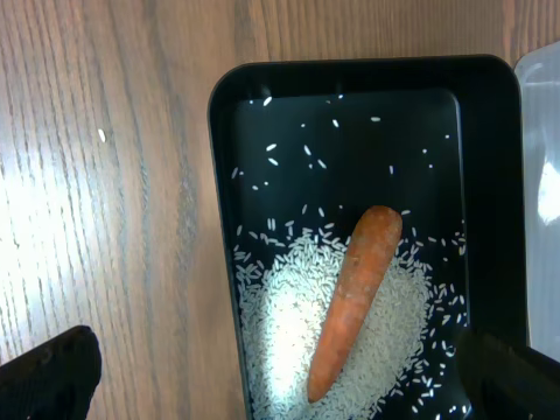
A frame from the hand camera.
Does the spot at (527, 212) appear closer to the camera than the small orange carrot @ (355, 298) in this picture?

No.

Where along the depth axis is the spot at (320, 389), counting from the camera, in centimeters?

Approximately 23.7 cm.

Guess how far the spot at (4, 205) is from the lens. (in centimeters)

Maybe 19.6 cm.

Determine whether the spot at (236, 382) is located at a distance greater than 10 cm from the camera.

Yes.

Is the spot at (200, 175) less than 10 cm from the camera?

No.

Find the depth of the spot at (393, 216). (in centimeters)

Maybe 22.6 cm.

